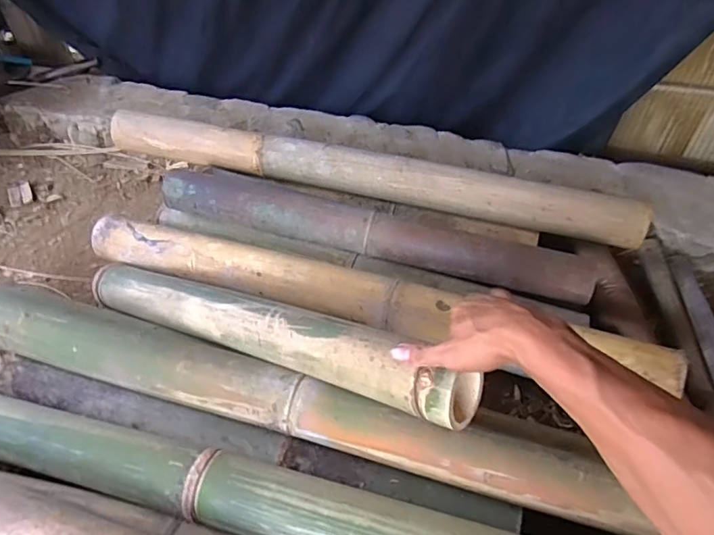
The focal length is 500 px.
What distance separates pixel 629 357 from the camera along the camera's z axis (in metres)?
0.593

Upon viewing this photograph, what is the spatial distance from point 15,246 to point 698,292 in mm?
1188

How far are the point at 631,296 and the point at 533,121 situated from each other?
53.9 centimetres

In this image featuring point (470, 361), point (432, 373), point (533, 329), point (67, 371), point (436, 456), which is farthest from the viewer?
point (67, 371)

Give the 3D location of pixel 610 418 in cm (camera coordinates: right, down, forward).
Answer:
(16.4, 9.8, 32.1)

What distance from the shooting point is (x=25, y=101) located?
1.178m

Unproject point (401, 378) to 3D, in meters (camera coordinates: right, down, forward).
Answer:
(0.042, 0.107, 0.477)

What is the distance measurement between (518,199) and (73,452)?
0.689 m

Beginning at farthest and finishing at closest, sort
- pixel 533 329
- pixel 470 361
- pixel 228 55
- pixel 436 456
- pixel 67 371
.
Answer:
pixel 228 55 > pixel 67 371 > pixel 436 456 > pixel 470 361 > pixel 533 329

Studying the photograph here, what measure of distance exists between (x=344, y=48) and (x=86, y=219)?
684 mm

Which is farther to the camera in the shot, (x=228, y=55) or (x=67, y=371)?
(x=228, y=55)

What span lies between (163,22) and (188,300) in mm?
845

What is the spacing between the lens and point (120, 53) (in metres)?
1.266

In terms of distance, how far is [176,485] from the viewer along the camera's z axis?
523 millimetres

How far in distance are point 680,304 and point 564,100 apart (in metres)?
0.504

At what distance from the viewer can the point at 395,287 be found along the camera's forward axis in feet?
2.233

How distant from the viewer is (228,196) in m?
0.774

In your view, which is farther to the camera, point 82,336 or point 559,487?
point 82,336

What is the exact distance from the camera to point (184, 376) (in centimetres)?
59.1

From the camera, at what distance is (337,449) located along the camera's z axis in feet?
1.853

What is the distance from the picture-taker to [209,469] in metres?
0.525

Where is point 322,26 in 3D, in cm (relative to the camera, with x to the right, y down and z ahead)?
(-7.9, -54.8, 113.0)

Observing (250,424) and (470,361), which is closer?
(470,361)
